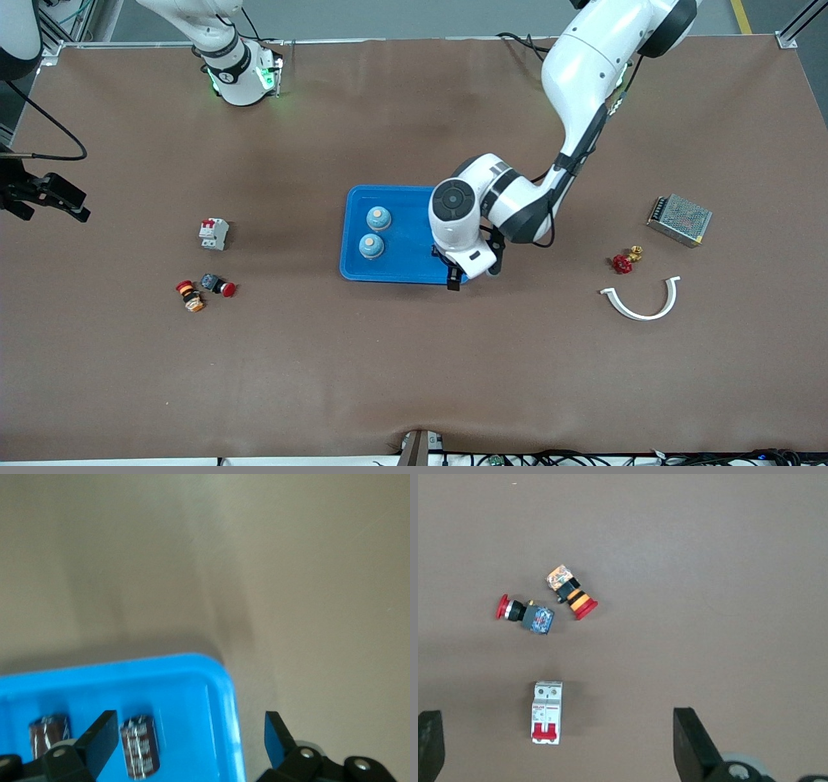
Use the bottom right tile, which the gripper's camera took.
the white breaker seen at (547, 711) approach depth from the jaw tips: 32.2 cm
the white breaker seen at (547, 711) left/right of gripper: left
